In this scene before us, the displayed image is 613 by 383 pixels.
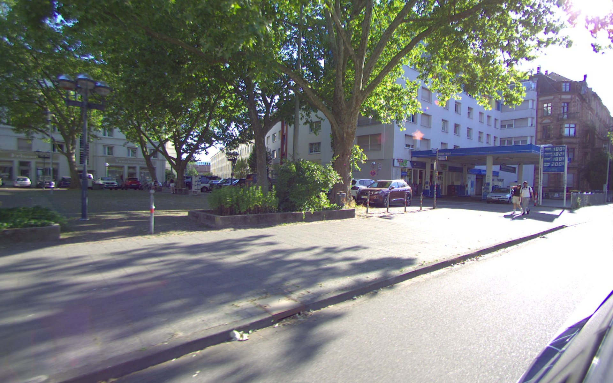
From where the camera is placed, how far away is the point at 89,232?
282 inches

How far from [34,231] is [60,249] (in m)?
0.83

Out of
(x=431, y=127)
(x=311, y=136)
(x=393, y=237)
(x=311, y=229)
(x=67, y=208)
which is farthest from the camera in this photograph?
(x=311, y=136)

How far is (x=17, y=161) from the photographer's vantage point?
44992 millimetres

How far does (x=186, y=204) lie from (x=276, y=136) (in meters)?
39.4

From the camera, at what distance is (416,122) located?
35.0 metres

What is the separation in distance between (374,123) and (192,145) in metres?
19.9

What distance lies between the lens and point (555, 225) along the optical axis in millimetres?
12263

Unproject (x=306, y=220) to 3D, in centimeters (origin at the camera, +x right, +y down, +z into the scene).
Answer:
(12, 104, 1058)

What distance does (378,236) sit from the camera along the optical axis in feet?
27.0

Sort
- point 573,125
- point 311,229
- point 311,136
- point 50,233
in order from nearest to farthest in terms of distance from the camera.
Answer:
point 50,233
point 311,229
point 311,136
point 573,125

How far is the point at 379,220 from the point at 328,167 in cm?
268

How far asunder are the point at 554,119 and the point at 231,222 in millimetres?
57747

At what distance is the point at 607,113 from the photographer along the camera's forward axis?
70.3 meters

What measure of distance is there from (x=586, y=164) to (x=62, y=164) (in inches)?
3272

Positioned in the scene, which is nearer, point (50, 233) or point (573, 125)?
point (50, 233)

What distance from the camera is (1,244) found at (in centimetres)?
574

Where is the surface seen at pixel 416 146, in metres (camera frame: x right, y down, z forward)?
(12.74, -4.41, 35.46)

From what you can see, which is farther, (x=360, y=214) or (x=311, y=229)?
(x=360, y=214)

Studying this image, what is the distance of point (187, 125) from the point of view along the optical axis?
114ft

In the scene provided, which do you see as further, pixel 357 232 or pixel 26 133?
pixel 26 133

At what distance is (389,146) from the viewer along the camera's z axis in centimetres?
3271

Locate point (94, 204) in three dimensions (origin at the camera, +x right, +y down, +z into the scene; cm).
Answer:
(-849, 66, 1298)
